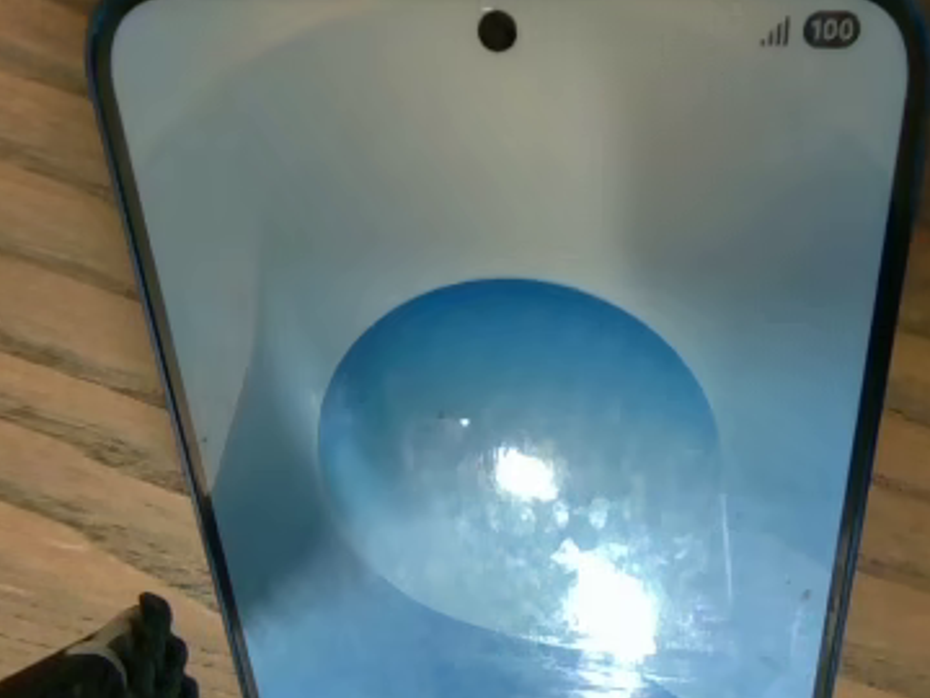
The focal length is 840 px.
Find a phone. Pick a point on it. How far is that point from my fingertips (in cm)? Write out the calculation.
Where the fingertips would meet: pixel (577, 675), depth ~ 9.5 cm
Phone: pixel (517, 192), depth ~ 7.8 cm
Ahead = object depth - fingertip depth = 7.8 - 9.5 = -1.7 cm
Right of the fingertips ~ -0.5 cm
Down from the fingertips ~ -5.1 cm
Distance = sqrt(ahead**2 + right**2 + down**2) = sqrt((-1.7)**2 + (-0.5)**2 + (-5.1)**2) = 5.4 cm
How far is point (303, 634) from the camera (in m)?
0.102
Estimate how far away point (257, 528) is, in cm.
9.6
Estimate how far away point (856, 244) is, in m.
0.079
